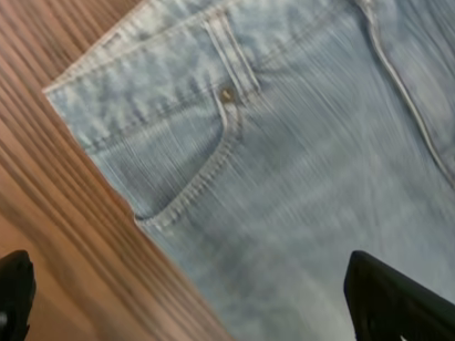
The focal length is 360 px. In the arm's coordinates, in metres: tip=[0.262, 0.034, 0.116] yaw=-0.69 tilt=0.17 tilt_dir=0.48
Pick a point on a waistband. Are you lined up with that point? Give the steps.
Waistband: at (106, 97)
Spot straight below the gripper: (176, 139)
Offset right in the picture ≈ -0.038 m
Offset up in the picture ≈ 0.026 m
Picture right, in the arm's axes = (cos(yaw), sin(yaw)) = (cos(-0.69), sin(-0.69)) = (0.771, -0.637)
Picture up, in the arm's axes = (-sin(yaw), cos(yaw)) = (0.637, 0.771)
Move = offset right × picture right + offset up × picture up = -0.038 × (0.771, -0.637) + 0.026 × (0.637, 0.771) = (-0.013, 0.044) m
Goal = tip + move = (0.262, 0.034) + (-0.013, 0.044) = (0.249, 0.078) m
Distance to move = √((-0.013)² + 0.044²) = 0.046 m
Lined up (within 0.02 m)? 0.046 ≥ 0.02, so no
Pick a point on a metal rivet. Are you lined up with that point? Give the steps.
Metal rivet: at (227, 96)
Spot straight below the gripper: (176, 139)
Offset right in the picture ≈ 0.029 m
Offset up in the picture ≈ 0.024 m
Picture right, in the arm's axes = (cos(yaw), sin(yaw)) = (cos(-0.69), sin(-0.69)) = (0.771, -0.637)
Picture up, in the arm's axes = (-sin(yaw), cos(yaw)) = (0.637, 0.771)
Move = offset right × picture right + offset up × picture up = 0.029 × (0.771, -0.637) + 0.024 × (0.637, 0.771) = (0.038, 0.000) m
Goal = tip + move = (0.262, 0.034) + (0.038, 0.000) = (0.300, 0.034) m
Distance to move = √(0.038² + 0.000²) = 0.038 m
Lined up (within 0.02 m)? 0.038 ≥ 0.02, so no
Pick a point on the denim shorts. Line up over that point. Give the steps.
Denim shorts: at (300, 109)
Spot straight below the gripper: (176, 139)
Offset right in the picture ≈ 0.074 m
Offset up in the picture ≈ 0.017 m
Picture right, in the arm's axes = (cos(yaw), sin(yaw)) = (cos(-0.69), sin(-0.69)) = (0.771, -0.637)
Picture up, in the arm's axes = (-sin(yaw), cos(yaw)) = (0.637, 0.771)
Move = offset right × picture right + offset up × picture up = 0.074 × (0.771, -0.637) + 0.017 × (0.637, 0.771) = (0.068, -0.034) m
Goal = tip + move = (0.262, 0.034) + (0.068, -0.034) = (0.330, 0.000) m
Distance to move = √(0.068² + (-0.034)²) = 0.076 m
Lined up before moving (within 0.02 m)? 0.076 ≥ 0.02, so no
